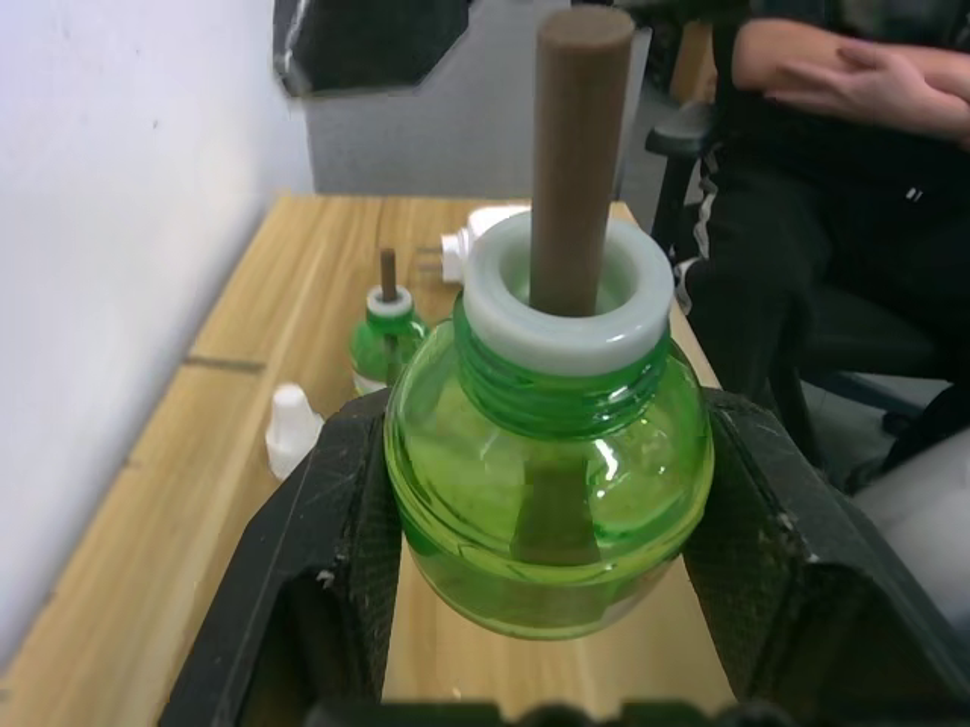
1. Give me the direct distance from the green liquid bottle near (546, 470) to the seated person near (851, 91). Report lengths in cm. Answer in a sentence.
The distance of the green liquid bottle near (546, 470) from the seated person near (851, 91) is about 86.2 cm.
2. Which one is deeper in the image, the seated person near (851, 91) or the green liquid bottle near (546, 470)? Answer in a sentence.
Depth comparison of the green liquid bottle near (546, 470) and the seated person near (851, 91): the farther is the seated person.
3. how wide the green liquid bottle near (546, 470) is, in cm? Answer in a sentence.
The real width of the green liquid bottle near (546, 470) is roughly 4.0 cm.
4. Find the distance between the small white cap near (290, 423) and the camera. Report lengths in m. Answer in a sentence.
The camera sees the small white cap near (290, 423) at a depth of 0.241 m.
